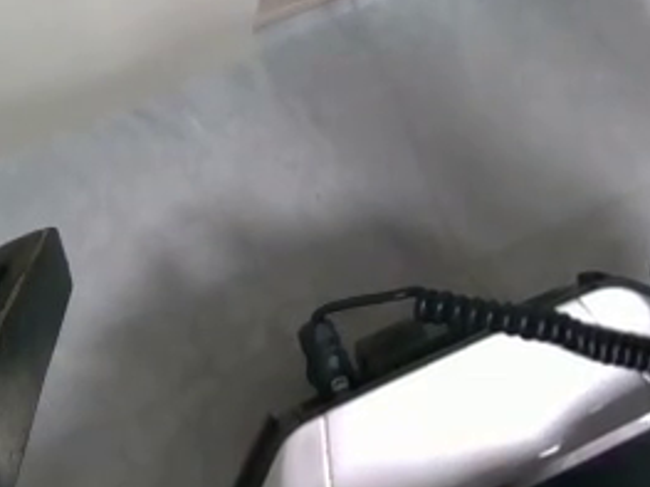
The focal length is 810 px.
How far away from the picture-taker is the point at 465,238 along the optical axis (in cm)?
75.3

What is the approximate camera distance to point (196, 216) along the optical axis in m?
0.717

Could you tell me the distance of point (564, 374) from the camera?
0.500 meters

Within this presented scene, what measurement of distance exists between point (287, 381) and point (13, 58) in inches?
15.23

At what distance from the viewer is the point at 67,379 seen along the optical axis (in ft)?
2.268

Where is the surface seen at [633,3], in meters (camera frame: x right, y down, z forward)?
(0.297, -0.229, 0.791)

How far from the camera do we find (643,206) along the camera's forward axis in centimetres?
77.8

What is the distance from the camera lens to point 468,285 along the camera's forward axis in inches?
29.49

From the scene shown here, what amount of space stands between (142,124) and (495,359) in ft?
1.275

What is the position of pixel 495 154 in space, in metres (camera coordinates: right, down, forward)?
(0.159, -0.082, 0.762)

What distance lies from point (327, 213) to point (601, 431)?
322 millimetres

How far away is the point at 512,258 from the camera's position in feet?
2.486

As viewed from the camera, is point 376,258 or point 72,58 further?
point 376,258

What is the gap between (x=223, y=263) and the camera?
719mm

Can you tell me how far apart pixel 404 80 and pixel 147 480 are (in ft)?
1.415

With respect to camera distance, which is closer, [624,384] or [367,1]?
[624,384]

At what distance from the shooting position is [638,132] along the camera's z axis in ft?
2.568

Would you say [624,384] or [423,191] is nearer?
[624,384]

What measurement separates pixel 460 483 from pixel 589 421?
3.58 inches

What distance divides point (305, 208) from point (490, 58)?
0.741ft

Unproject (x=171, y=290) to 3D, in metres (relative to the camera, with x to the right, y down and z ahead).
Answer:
(-0.136, 0.042, 0.711)
